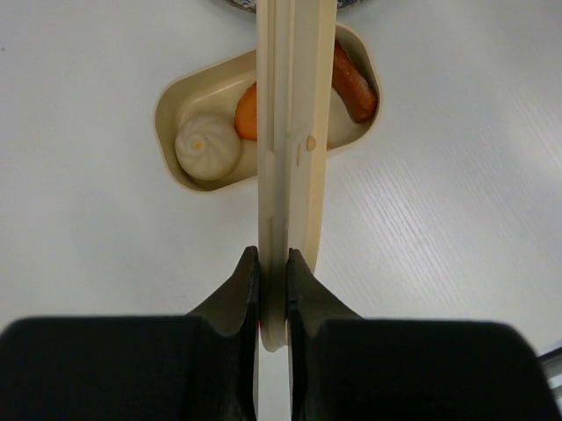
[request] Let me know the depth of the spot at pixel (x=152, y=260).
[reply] about 34.3 cm
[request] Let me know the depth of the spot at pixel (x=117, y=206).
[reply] about 34.4 cm
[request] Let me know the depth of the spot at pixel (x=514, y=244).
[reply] about 29.7 cm
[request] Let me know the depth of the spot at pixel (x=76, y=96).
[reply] about 34.3 cm
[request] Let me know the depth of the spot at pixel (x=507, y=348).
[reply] about 3.2 cm
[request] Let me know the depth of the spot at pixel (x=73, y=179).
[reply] about 34.9 cm
